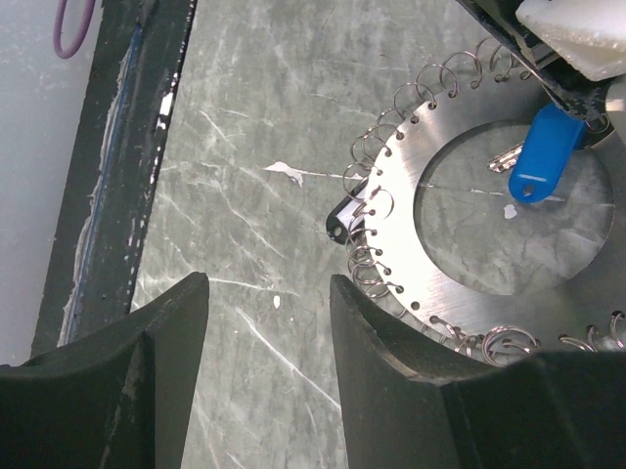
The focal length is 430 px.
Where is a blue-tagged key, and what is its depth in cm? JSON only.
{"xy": [558, 131], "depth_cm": 19.1}
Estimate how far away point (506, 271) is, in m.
0.207
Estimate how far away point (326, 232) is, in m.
0.259
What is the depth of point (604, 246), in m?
0.187
